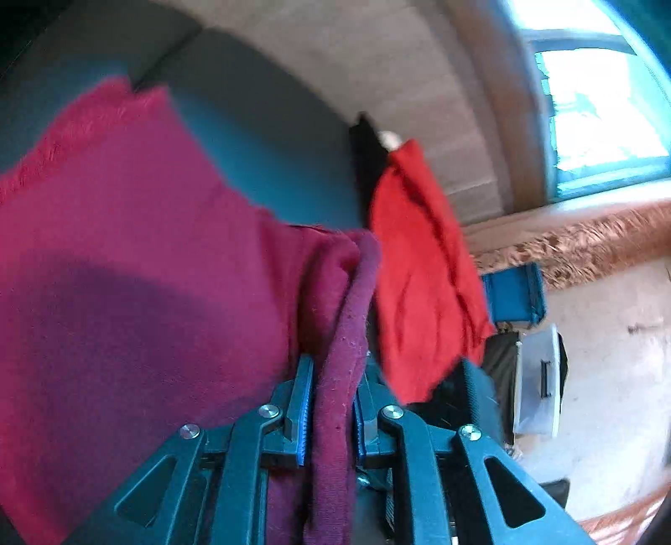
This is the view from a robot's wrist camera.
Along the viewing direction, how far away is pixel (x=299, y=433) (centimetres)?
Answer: Approx. 7.8 centimetres
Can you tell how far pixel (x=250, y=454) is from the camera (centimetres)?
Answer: Approx. 6.2 centimetres
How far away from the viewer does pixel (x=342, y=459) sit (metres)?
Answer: Approx. 0.078 metres
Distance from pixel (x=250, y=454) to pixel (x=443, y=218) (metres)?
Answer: Approx. 0.473 metres
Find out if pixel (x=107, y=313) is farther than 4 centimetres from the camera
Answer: Yep
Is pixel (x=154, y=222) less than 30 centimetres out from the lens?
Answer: Yep
